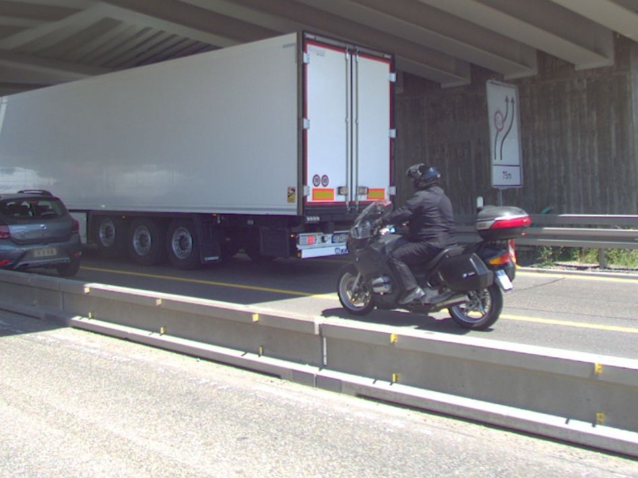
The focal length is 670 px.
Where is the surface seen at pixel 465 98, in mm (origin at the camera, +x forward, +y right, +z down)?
(18627, 4067, -3797)

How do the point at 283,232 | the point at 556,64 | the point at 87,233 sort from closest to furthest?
the point at 87,233 → the point at 283,232 → the point at 556,64

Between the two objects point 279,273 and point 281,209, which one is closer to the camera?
point 281,209

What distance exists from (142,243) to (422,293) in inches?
319

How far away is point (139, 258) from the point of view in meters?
14.2

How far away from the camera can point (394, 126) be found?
37.7 feet

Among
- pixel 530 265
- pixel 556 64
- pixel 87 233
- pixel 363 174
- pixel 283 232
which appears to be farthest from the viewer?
pixel 556 64

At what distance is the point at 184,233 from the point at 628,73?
1093 cm

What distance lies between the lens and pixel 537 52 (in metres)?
17.2

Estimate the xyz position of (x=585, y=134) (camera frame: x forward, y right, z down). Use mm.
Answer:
(16689, 6546, -2527)

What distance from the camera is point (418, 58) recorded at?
1199cm

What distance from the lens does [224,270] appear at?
41.3ft

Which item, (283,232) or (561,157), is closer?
(283,232)

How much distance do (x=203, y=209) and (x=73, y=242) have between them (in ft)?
7.62

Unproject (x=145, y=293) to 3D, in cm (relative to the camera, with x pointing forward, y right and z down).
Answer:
(1016, -263, 80)

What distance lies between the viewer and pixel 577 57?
16022mm

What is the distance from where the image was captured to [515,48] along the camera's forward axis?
17444mm

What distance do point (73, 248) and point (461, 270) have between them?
6983 millimetres

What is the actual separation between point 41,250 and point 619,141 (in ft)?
42.9

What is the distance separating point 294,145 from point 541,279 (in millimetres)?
5129

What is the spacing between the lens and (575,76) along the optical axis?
1668 cm

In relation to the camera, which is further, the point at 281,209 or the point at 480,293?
the point at 281,209

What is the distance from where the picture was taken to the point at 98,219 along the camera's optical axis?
47.7ft
